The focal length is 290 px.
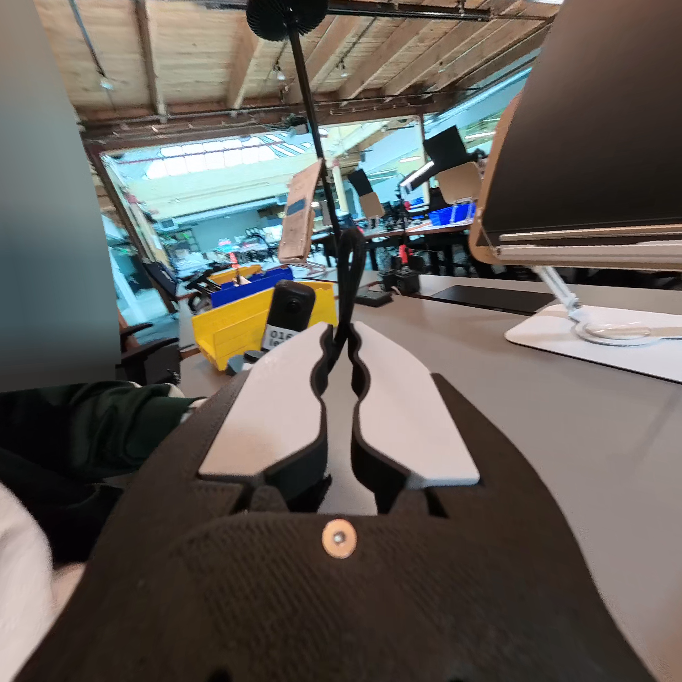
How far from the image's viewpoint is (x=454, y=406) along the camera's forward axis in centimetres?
8.4

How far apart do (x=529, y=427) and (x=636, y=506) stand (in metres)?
0.091

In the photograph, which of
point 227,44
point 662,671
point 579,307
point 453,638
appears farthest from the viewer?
point 227,44

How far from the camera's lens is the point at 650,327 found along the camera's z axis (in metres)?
0.372

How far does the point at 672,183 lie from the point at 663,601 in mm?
318

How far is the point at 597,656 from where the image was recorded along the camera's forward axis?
0.040m

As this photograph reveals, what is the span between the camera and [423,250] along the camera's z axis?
2824 mm

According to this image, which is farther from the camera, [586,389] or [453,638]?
[586,389]

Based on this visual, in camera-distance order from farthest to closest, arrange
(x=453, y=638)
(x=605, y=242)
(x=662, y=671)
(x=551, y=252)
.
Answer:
(x=551, y=252)
(x=605, y=242)
(x=662, y=671)
(x=453, y=638)

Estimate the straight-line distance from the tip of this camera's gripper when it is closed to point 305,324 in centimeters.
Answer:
17.3

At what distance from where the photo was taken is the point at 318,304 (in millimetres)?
617

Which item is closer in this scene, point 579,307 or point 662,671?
point 662,671

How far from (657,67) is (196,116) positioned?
21.404ft

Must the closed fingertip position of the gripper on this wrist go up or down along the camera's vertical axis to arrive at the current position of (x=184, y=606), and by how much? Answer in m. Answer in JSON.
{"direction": "down", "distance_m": 0.046}

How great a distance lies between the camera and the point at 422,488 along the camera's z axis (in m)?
0.064

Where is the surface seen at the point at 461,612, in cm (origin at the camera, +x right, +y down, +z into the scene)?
(1.8, 4.0, 4.3)

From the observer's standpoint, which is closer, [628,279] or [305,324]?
[305,324]

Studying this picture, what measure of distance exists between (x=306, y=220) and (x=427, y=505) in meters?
1.362

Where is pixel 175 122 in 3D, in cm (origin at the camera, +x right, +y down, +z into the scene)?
(-283.8, -375.0, 490.0)

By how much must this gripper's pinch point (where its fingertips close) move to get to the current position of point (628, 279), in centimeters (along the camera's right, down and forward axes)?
(164.1, -34.3, 148.9)

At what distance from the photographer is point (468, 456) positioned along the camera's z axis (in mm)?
70

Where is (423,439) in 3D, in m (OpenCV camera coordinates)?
(0.021, 0.025, 0.074)

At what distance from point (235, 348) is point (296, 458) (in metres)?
0.512

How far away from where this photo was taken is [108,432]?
0.331m

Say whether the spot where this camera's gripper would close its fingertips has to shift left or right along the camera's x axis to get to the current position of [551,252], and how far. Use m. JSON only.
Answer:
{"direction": "right", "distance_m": 0.242}

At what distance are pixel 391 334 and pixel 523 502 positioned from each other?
51.7 cm

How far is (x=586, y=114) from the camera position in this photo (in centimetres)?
31.3
